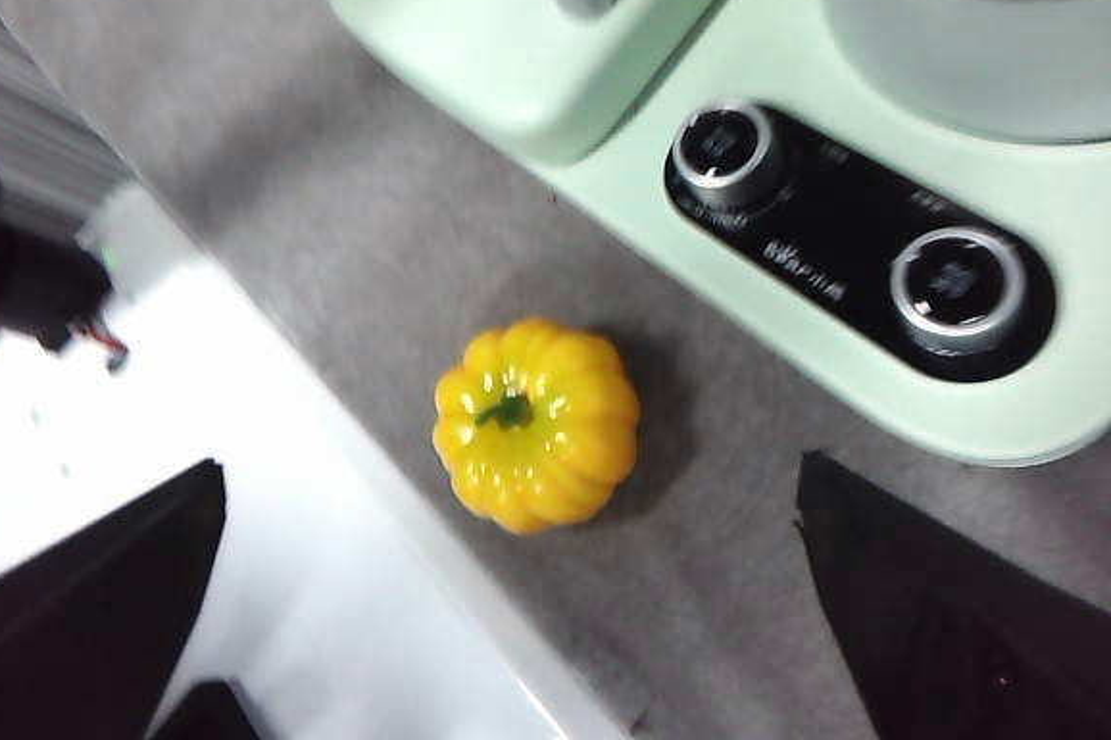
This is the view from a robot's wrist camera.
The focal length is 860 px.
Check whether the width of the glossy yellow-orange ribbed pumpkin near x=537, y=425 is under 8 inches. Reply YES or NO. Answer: YES
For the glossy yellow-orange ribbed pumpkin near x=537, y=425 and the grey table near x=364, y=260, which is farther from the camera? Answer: The grey table is farther.
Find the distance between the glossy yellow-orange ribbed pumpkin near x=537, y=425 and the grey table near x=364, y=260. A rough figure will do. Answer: That's roughly 17 centimeters.
